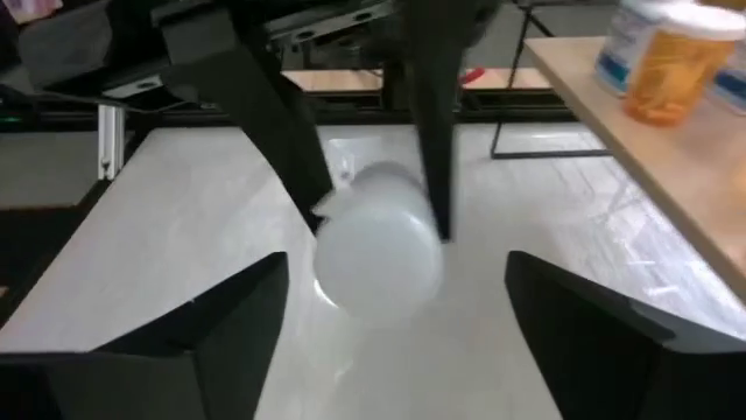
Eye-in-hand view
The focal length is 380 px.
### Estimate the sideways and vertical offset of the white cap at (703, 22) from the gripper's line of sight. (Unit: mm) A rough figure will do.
right 191 millimetres, up 80 millimetres

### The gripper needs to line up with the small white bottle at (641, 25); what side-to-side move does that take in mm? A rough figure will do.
right 185 millimetres

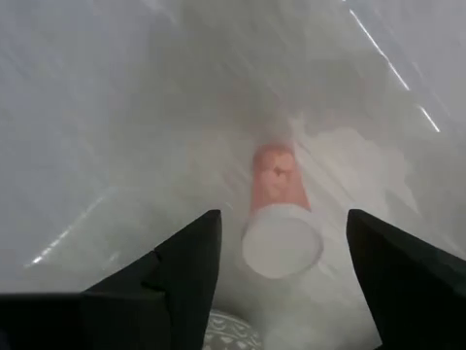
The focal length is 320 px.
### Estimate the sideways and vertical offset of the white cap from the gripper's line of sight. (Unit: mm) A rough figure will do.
left 4 millimetres, down 2 millimetres

